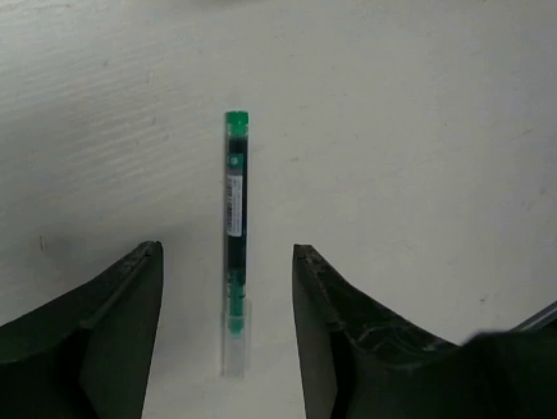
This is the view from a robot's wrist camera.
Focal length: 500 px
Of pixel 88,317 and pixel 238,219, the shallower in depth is pixel 88,317.
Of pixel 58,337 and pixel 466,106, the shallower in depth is pixel 58,337.
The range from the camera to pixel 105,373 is 3.6 in.
